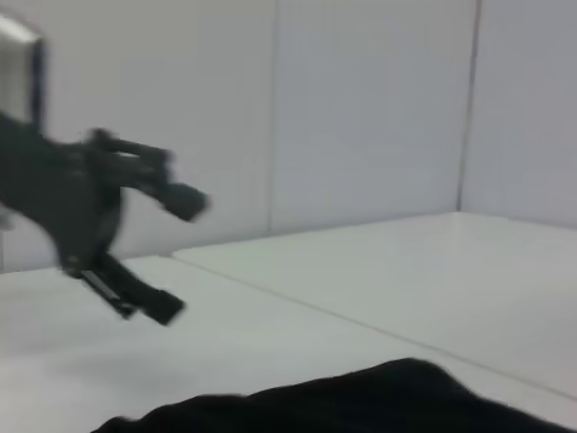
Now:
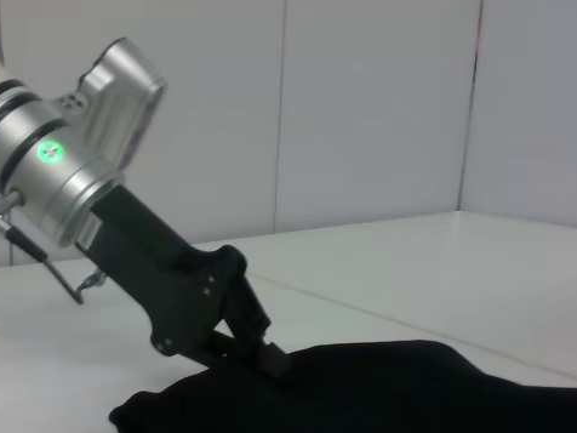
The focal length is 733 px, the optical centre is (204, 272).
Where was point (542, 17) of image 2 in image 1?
[540, 15]
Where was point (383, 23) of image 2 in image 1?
[378, 23]
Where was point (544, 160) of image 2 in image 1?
[543, 160]
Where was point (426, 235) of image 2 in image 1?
[422, 238]
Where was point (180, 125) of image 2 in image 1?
[171, 130]
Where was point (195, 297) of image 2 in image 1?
moved
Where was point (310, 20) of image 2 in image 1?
[304, 21]
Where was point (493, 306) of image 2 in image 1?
[485, 315]
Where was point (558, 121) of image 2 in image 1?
[556, 121]
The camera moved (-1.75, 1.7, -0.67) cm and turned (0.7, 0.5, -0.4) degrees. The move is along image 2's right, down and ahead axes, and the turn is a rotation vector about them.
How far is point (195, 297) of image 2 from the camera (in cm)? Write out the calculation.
Same point in image 1: it moved, so can't triangulate
Depth by eye ~ 39.7 cm
